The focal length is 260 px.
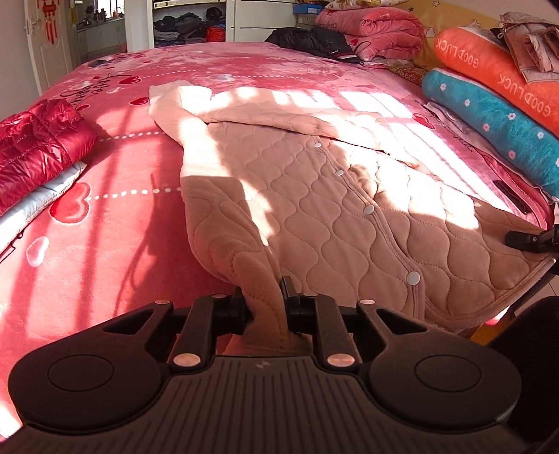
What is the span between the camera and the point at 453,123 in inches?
26.82

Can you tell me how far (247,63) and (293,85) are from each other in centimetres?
28.5

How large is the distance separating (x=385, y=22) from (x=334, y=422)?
1481 mm

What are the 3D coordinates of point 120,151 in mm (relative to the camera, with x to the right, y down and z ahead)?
(-274, -129, 381)

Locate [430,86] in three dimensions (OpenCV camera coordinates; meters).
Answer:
(0.535, -0.482, 0.709)

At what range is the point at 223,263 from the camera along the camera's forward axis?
0.455ft

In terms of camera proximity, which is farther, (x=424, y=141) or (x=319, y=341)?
(x=424, y=141)

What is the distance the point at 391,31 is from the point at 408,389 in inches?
57.88

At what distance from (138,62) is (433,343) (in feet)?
4.075

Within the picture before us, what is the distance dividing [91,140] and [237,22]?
2.315m

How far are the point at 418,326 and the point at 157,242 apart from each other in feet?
0.865

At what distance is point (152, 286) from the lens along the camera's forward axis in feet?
0.760

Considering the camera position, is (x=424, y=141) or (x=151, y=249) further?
(x=424, y=141)

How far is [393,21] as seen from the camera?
929 millimetres

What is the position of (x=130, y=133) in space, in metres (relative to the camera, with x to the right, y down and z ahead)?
(-0.279, -0.176, 0.413)

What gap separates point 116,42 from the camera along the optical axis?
8.776 feet

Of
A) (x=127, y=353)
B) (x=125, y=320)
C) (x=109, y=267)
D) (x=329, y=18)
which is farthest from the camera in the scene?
(x=329, y=18)

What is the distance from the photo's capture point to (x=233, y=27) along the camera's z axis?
1861 millimetres

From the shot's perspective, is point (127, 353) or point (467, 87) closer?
point (127, 353)

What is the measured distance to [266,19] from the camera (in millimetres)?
1872

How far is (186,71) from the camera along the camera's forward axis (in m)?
0.690

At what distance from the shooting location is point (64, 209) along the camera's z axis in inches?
11.44

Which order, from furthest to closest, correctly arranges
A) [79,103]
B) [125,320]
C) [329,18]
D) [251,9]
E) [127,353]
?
[251,9] → [329,18] → [79,103] → [125,320] → [127,353]
